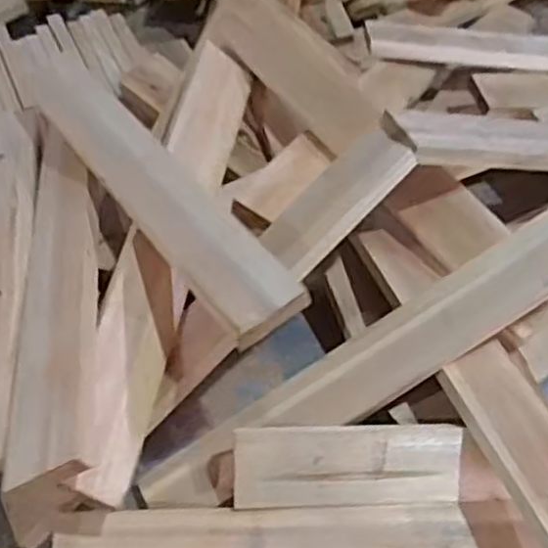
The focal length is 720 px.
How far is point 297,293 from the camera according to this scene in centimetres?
57.4

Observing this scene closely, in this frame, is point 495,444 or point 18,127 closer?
point 495,444

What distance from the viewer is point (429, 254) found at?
0.769 m

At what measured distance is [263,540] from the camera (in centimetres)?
60.3

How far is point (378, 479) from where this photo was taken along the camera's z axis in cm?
62.8

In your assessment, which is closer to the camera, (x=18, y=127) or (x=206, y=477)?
(x=206, y=477)

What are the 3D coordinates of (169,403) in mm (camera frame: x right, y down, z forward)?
(-93, 116, 637)

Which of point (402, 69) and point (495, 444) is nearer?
point (495, 444)

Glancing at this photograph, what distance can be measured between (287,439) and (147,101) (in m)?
0.486

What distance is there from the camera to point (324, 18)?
1.177 metres

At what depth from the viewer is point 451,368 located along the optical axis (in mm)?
659

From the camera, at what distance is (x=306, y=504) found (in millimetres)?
616

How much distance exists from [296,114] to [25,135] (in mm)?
318

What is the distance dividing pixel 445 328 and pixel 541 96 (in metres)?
0.478

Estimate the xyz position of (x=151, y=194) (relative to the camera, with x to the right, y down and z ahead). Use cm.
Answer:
(-11.4, -7.2, 69.1)

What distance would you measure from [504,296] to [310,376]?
0.637 feet

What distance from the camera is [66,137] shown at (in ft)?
2.659

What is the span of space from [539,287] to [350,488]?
9.88 inches

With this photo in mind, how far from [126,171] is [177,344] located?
180mm

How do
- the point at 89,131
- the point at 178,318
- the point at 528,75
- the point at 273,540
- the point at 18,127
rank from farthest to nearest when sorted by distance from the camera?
the point at 528,75
the point at 18,127
the point at 89,131
the point at 178,318
the point at 273,540

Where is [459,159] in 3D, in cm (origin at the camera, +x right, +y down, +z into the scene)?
(18.1, -11.0, 72.2)

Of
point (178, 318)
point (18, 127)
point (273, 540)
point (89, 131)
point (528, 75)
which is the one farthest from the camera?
point (528, 75)

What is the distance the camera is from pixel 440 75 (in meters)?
1.120
